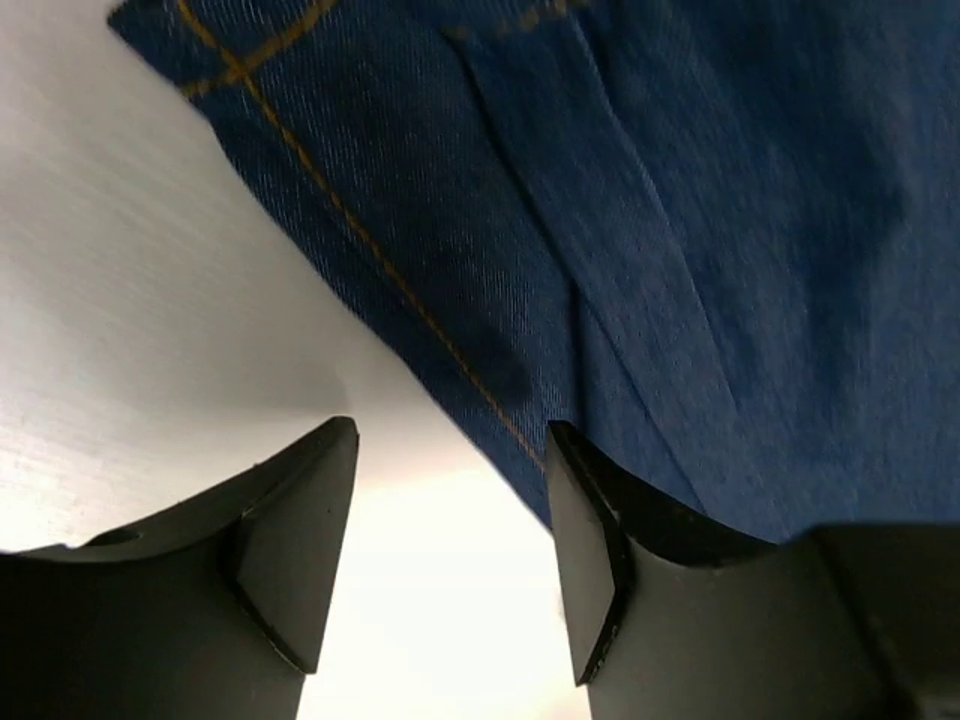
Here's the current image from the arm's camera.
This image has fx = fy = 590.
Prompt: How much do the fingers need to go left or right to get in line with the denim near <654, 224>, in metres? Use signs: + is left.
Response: -0.047

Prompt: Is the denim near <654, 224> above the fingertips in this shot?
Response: yes

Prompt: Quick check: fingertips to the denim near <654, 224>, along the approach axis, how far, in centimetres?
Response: 2.6

